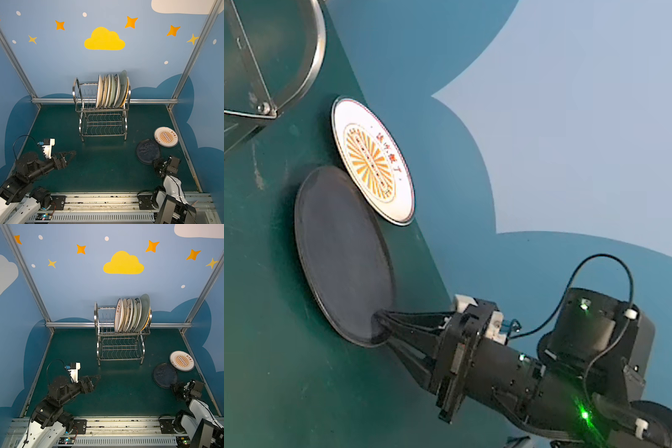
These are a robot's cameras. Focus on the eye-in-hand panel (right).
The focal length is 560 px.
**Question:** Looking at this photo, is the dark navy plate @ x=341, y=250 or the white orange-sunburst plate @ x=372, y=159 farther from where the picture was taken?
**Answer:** Farther: the white orange-sunburst plate

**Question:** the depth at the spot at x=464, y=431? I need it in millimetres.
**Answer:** Approximately 703 mm.

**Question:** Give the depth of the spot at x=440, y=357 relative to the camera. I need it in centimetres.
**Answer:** 56.9 cm.

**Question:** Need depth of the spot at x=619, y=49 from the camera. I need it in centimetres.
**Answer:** About 82.2 cm.

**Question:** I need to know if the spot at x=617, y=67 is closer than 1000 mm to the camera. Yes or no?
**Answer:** Yes.

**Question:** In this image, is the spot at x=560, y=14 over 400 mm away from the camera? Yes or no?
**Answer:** Yes.

